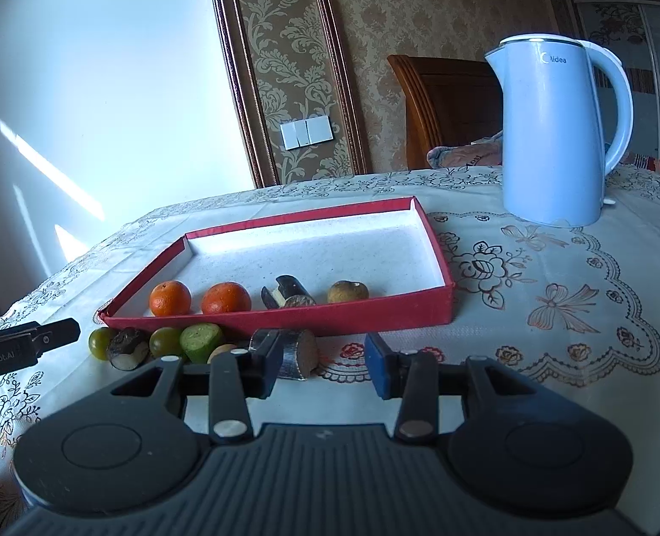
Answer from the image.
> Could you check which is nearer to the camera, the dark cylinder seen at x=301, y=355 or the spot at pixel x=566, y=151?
the dark cylinder seen at x=301, y=355
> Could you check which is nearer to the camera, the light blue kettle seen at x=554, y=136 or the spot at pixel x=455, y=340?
the spot at pixel x=455, y=340
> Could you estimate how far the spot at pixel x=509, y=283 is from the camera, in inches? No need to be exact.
9 inches
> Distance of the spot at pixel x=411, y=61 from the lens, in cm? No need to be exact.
107 centimetres
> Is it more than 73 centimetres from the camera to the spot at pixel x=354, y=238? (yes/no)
no
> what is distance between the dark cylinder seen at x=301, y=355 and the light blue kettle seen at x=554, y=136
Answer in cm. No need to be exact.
35 centimetres
